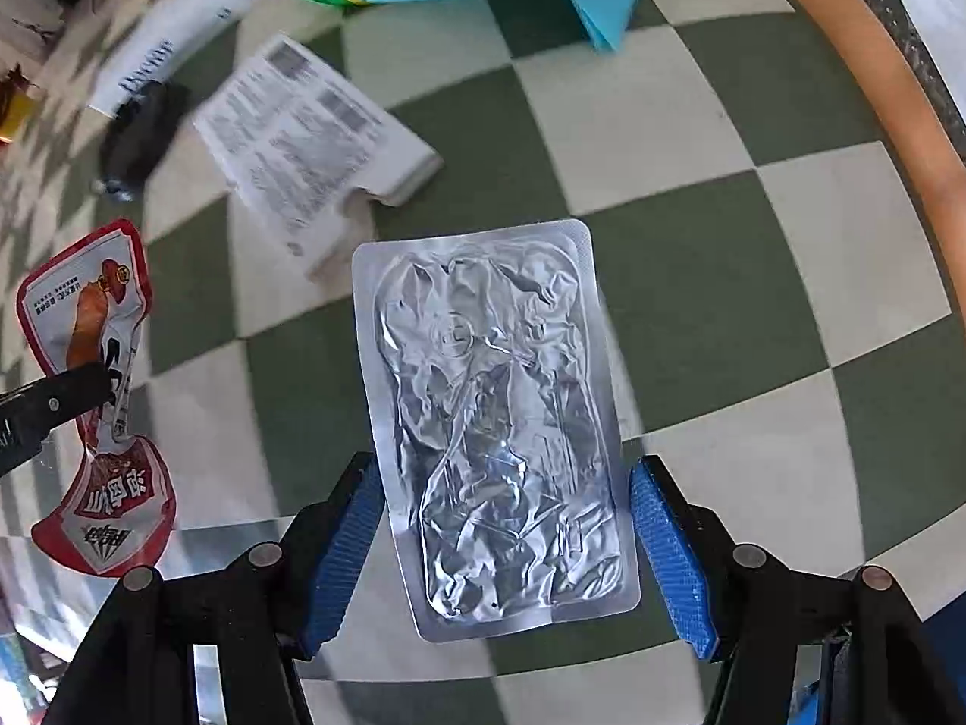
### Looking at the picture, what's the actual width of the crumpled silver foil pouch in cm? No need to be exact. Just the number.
6

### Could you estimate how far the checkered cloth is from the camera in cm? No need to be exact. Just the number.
14

